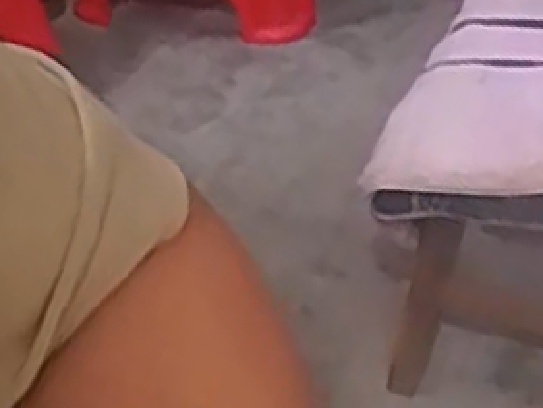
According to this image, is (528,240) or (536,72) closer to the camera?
(536,72)

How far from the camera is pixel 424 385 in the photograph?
114.7 cm

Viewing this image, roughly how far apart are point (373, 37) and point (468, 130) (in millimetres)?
670

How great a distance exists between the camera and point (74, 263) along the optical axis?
30.5 cm

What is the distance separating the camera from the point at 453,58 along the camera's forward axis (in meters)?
1.007

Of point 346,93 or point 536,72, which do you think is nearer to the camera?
point 536,72

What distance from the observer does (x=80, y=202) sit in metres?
0.309

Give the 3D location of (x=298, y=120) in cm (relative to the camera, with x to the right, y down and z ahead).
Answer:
(3.8, -11.7, 164.9)

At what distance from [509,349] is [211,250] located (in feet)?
2.980

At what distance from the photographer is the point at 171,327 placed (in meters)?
0.319

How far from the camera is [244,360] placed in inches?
12.60

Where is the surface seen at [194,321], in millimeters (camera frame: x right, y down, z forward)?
(-20, 32, 322)

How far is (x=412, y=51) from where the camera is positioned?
156.2 centimetres

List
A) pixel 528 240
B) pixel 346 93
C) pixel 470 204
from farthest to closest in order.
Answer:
pixel 346 93 > pixel 528 240 > pixel 470 204

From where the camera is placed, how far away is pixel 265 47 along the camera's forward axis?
1.658m

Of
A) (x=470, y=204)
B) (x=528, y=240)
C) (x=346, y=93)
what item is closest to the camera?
(x=470, y=204)

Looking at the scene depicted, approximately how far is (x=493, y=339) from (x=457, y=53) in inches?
13.17

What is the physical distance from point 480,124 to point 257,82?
75.7cm

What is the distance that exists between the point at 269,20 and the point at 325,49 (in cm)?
8.7

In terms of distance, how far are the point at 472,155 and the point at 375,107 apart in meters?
0.699

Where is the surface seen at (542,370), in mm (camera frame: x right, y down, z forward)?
(276, 171, 1177)

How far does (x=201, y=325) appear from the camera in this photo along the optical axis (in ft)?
1.056
